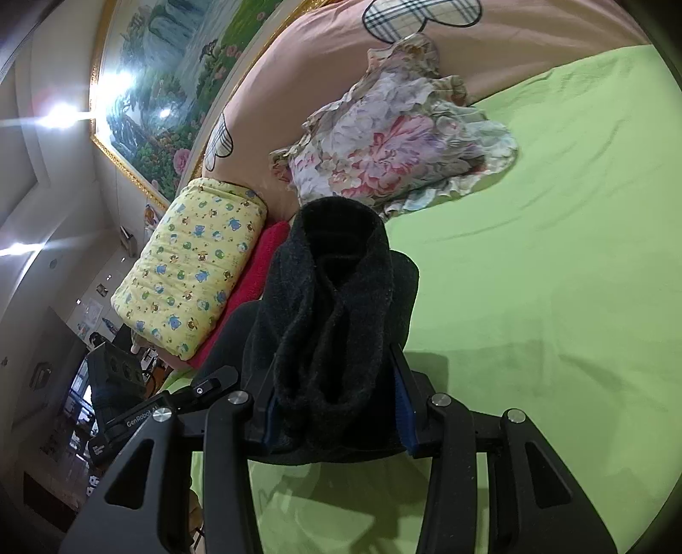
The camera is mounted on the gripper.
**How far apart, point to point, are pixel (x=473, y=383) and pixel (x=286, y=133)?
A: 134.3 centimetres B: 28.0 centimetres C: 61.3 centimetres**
C

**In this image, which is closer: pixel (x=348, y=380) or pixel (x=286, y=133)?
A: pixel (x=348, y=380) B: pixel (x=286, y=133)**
A

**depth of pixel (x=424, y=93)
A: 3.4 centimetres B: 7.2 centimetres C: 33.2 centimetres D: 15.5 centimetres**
C

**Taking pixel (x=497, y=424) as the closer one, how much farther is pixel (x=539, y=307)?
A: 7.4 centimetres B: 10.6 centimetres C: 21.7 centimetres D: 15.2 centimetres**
B

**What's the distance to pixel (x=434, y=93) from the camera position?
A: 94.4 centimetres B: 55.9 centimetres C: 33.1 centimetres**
C

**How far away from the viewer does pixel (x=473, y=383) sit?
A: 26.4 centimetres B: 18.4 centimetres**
B

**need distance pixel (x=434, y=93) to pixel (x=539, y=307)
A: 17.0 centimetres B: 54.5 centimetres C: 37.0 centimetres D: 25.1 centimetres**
C

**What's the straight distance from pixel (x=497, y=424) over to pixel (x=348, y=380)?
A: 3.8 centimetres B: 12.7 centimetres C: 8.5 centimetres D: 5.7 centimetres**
D

